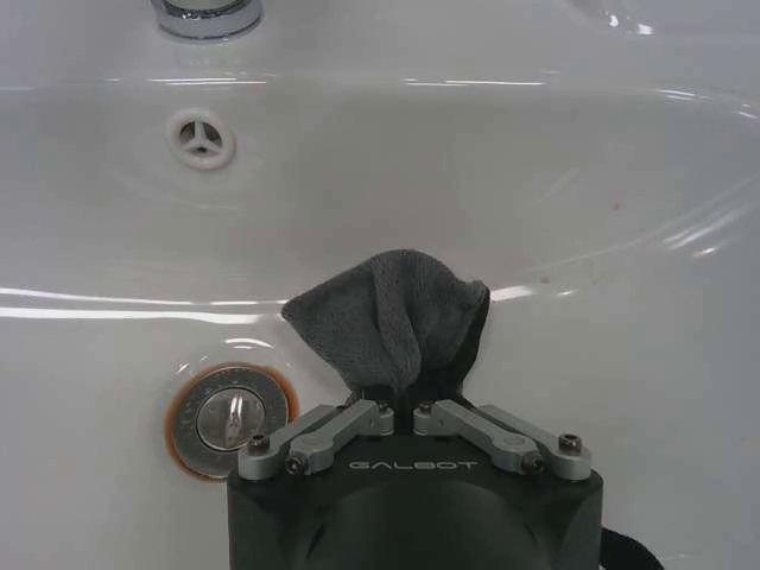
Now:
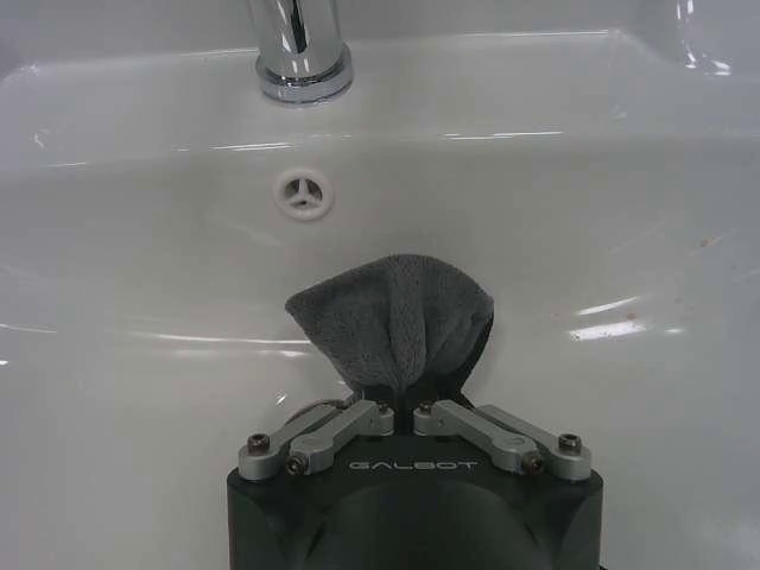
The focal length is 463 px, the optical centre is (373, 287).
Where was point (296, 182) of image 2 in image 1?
[191, 125]
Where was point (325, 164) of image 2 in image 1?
[227, 107]
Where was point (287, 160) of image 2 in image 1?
[180, 100]
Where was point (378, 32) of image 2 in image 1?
out of view
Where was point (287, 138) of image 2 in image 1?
[183, 75]
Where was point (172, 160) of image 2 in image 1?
[47, 94]
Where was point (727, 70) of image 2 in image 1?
[649, 32]
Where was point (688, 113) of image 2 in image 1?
[608, 71]
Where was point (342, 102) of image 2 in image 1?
[248, 41]
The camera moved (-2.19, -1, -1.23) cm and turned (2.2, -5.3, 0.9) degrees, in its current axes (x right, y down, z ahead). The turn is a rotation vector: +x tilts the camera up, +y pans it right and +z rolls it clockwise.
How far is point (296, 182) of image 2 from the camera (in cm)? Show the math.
In image 1: (191, 125)
Lens distortion: small
Without the rotation = (191, 125) rotated by (-2.2, 5.3, -0.9) degrees = (238, 152)
Parallax in x = 238 - 296 = -58 px
Pixels from centre = 238 - 373 = -135 px
Depth = (focal length · move right - pixels from centre · move ahead) / parallax = (463 · (-2.19) - (-135) · (-1.23)) / (-58) = (-1013.97 - 166.05) / (-58) = -1180.02 / (-58) = 20.3 cm
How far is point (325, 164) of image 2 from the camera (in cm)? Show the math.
In image 1: (227, 107)
Lens distortion: small
Without the rotation = (227, 107) rotated by (-2.2, 5.3, -0.9) degrees = (272, 133)
Parallax in x = 272 - 325 = -53 px
Pixels from centre = 272 - 373 = -101 px
Depth = (focal length · move right - pixels from centre · move ahead) / parallax = (463 · (-2.19) - (-101) · (-1.23)) / (-53) = (-1013.97 - 124.23) / (-53) = -1138.2 / (-53) = 21.5 cm
